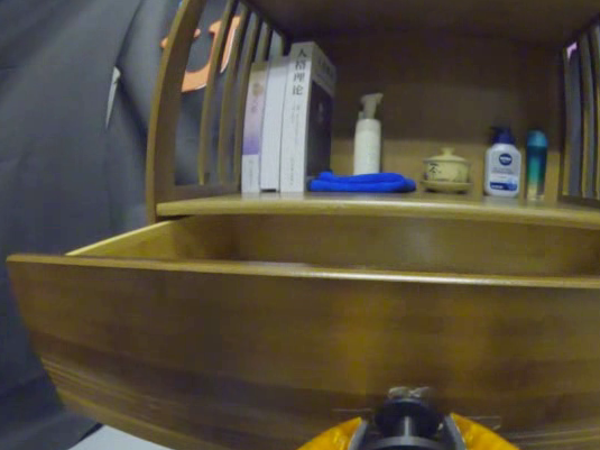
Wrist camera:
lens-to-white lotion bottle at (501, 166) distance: 0.531 m
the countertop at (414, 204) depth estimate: 0.292 m
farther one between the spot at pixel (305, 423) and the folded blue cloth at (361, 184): the folded blue cloth at (361, 184)
